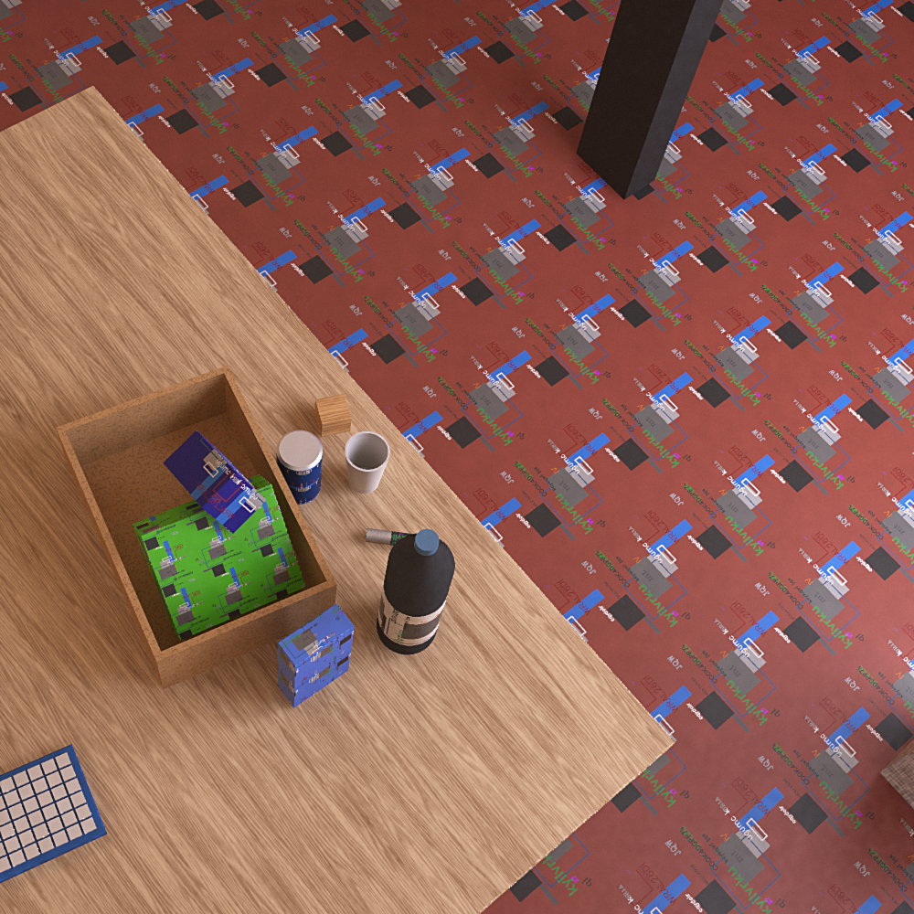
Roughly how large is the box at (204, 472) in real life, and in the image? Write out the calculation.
True span ≈ 14.1 cm
Endpoints: (179, 447), (249, 517)
Span in the image = sqrt((249 - 179)^2 + (517 - 447)^2) = 99 px
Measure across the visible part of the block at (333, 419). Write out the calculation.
True span ≈ 5.7 cm
Endpoints: (329, 396), (336, 433)
Span in the image = sqrt((336 - 329)^2 + (433 - 396)^2) = 38 px
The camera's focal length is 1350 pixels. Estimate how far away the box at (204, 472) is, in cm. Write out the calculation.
Distance from the camera = focal length * true span / span in the image = 1350 * 14.1 / 99 = 192.3 cm
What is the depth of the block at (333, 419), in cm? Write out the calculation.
Distance from the camera = focal length * true span / span in the image = 1350 * 5.7 / 38 = 202.5 cm
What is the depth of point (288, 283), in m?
2.943
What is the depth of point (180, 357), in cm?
212.4
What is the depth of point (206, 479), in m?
1.830
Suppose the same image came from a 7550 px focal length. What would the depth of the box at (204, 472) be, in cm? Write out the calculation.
Distance from the camera = focal length * true span / span in the image = 7550 * 14.1 / 99 = 1075.3 cm
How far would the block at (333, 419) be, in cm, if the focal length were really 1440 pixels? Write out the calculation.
Distance from the camera = focal length * true span / span in the image = 1440 * 5.7 / 38 = 216.0 cm
